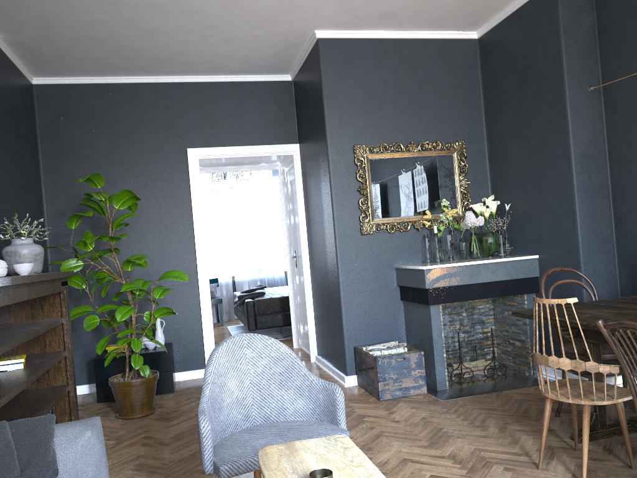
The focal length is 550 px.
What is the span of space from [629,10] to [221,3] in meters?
2.81

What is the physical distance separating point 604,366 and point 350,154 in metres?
2.78

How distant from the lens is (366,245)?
4.72m

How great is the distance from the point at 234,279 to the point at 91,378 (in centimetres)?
507

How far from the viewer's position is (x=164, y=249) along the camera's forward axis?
17.8ft

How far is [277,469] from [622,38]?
374 cm

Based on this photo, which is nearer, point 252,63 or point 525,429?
point 525,429

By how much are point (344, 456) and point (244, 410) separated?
36.2 inches

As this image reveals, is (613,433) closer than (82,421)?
No

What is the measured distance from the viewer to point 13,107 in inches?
178

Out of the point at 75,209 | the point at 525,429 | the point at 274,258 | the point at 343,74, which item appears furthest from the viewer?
the point at 274,258

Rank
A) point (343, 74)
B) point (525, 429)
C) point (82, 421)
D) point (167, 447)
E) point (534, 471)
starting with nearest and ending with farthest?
point (82, 421)
point (534, 471)
point (525, 429)
point (167, 447)
point (343, 74)

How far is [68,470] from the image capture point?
1957mm

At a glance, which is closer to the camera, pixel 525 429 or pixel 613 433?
pixel 613 433

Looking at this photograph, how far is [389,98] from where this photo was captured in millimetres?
4804

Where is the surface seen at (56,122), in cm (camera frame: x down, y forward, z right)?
(-118, 523, -248)

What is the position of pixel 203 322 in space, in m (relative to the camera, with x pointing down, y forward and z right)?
(0.74, 5.47, -1.14)

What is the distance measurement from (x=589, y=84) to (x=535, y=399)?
2281mm

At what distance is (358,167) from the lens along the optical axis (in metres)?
4.72

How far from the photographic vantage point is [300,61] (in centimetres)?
529

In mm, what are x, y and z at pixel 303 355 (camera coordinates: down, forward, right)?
(1202, 6147, -170)

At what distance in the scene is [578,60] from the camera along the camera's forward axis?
3.97m

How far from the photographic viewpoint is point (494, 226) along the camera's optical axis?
472 centimetres
